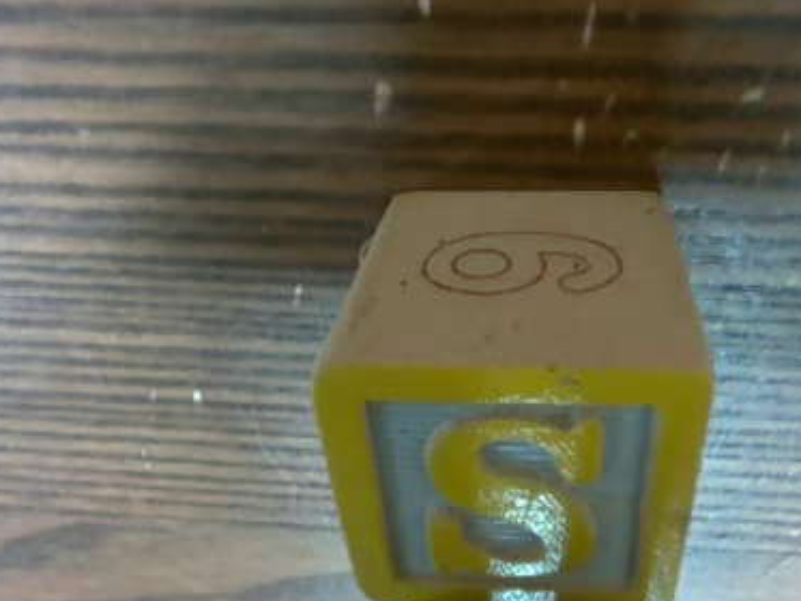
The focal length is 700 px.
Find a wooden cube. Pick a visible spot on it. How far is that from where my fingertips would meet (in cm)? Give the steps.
Where the fingertips would meet: at (497, 557), depth ≈ 9.5 cm
Wooden cube: at (514, 374), depth ≈ 5.5 cm
Forward = object depth - fingertip depth = 5.5 - 9.5 = -4.0 cm
Right of the fingertips ≈ 0.2 cm
Down from the fingertips ≈ -2.9 cm
Straight-line distance = √(forward² + right² + down²) = √((-4.0)² + 0.2² + (-2.9)²) = 4.9 cm
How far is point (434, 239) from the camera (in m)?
0.070
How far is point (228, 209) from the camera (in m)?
0.079
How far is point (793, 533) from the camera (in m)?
0.102
